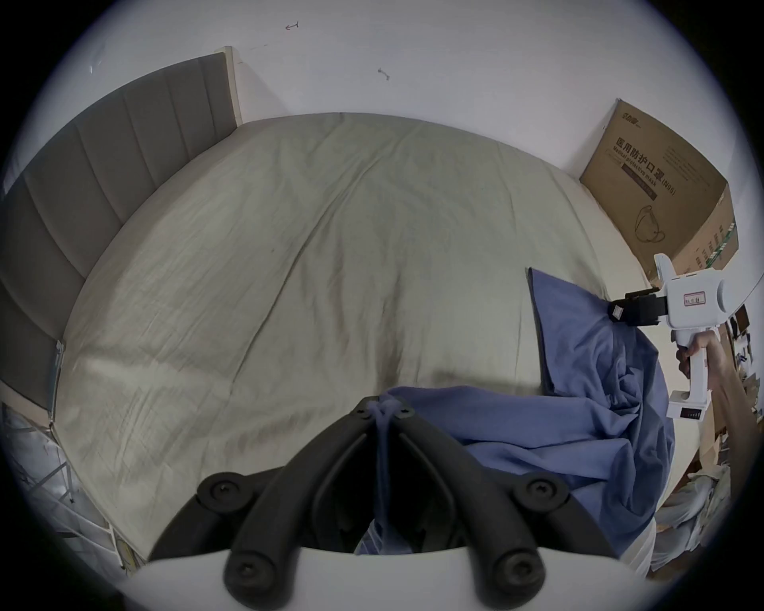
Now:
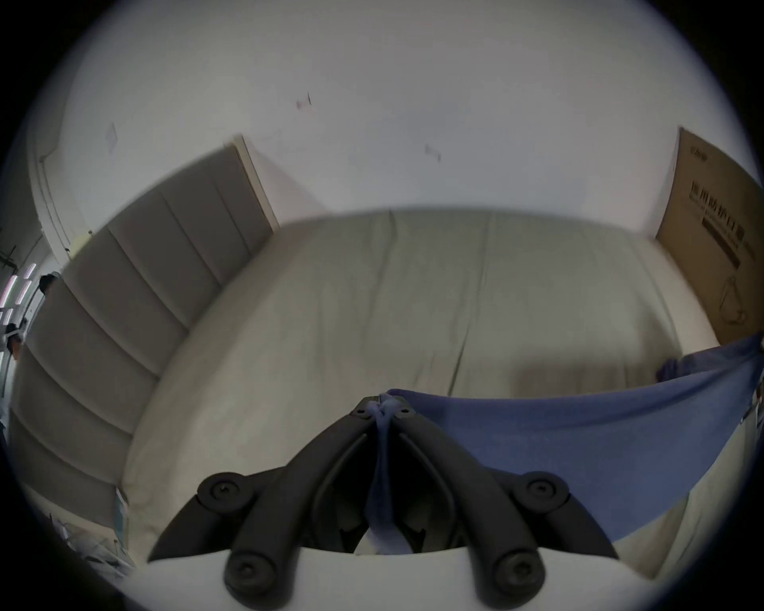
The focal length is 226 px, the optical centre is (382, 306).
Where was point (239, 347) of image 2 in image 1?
[208, 172]
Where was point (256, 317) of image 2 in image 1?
[225, 157]
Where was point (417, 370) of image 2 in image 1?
[346, 162]
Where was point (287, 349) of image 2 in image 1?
[251, 163]
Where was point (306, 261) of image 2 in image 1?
[269, 131]
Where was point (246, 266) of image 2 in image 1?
[214, 142]
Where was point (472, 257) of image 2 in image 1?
[397, 132]
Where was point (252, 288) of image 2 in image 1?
[221, 148]
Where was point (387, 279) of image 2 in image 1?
[332, 134]
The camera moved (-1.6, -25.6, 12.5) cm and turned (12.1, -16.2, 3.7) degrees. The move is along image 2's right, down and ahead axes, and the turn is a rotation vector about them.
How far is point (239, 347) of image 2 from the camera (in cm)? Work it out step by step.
In image 1: (208, 172)
Lens distortion: too large to triangulate
Estimated depth ≈ 35.3 cm
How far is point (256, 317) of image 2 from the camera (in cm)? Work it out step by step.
In image 1: (225, 157)
Lens distortion: too large to triangulate
Estimated depth ≈ 39.9 cm
